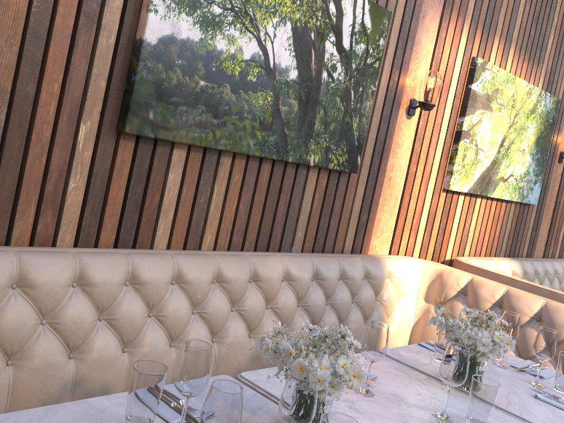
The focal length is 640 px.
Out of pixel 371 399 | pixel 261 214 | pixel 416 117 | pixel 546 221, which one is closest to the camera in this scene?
pixel 371 399

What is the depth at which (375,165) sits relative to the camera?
4102 mm

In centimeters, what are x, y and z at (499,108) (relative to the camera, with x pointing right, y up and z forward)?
(171, 81, 501)

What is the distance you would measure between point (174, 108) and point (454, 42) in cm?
244

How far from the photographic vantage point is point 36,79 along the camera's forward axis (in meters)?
2.43

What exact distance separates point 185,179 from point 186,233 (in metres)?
0.28

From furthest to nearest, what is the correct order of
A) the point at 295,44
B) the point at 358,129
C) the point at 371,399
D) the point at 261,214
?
1. the point at 358,129
2. the point at 261,214
3. the point at 295,44
4. the point at 371,399

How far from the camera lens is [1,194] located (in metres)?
2.44

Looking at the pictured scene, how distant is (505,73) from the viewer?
4.95 metres

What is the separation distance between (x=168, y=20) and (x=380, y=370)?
1.67 m

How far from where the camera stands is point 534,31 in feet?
17.3

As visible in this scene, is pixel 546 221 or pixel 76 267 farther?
pixel 546 221

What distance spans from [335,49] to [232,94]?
77 centimetres

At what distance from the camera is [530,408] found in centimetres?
248

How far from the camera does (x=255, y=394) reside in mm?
2057

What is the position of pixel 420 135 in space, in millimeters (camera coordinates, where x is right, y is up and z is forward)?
(954, 523, 4394)

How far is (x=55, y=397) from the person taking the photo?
2446mm

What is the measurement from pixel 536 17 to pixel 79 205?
13.9 feet

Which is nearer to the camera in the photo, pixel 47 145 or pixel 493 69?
pixel 47 145

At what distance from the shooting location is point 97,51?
2.57 metres

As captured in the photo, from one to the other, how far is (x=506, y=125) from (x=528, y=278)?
1433 mm

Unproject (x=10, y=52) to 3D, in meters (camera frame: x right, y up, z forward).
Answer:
(-1.00, 0.58, 2.35)

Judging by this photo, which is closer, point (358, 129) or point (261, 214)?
point (261, 214)
